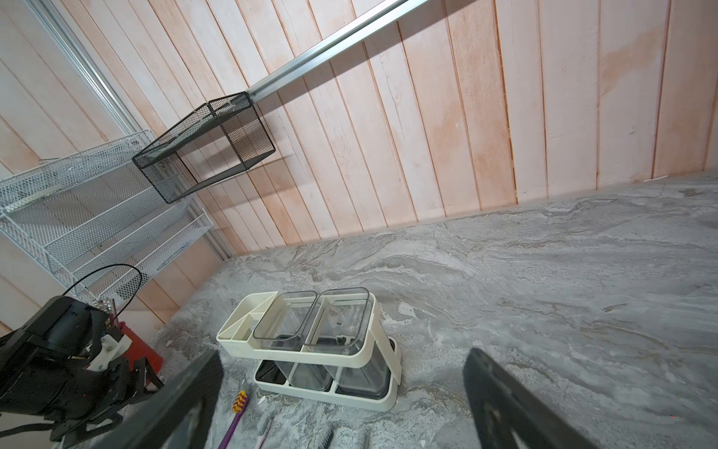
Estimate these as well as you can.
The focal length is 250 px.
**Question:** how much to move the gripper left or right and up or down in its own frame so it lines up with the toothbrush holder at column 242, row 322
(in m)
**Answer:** left by 0.152 meters, down by 0.201 meters

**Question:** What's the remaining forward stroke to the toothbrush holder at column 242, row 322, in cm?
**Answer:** 20.6 centimeters

